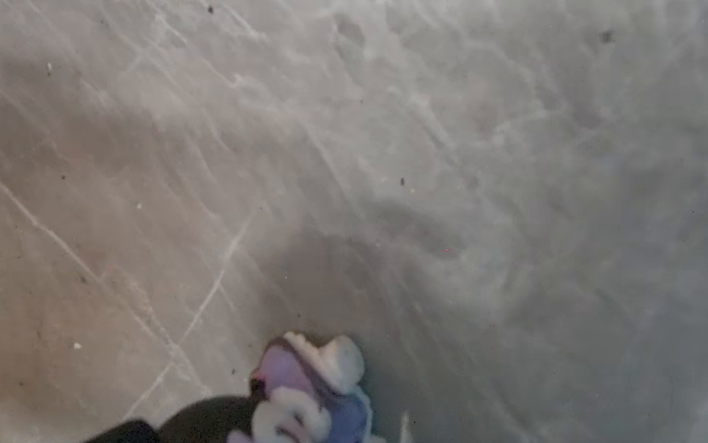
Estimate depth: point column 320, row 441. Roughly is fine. 9cm
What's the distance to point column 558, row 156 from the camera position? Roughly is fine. 8cm
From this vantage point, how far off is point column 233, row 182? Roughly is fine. 11cm
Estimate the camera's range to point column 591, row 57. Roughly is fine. 8cm
